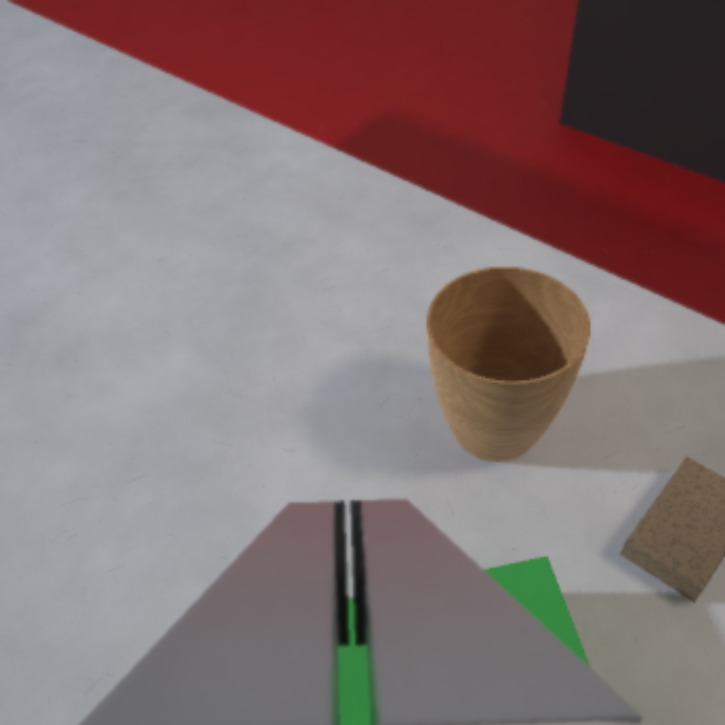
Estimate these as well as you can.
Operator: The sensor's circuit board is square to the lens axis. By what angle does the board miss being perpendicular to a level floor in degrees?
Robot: 50
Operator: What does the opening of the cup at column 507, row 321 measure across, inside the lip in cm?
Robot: 7
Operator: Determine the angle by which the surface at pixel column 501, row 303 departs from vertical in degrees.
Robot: 5
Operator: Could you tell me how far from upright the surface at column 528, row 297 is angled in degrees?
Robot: 4
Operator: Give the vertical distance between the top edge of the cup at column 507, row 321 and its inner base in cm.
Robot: 8
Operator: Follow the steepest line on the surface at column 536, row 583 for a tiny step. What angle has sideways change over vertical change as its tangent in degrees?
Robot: 90
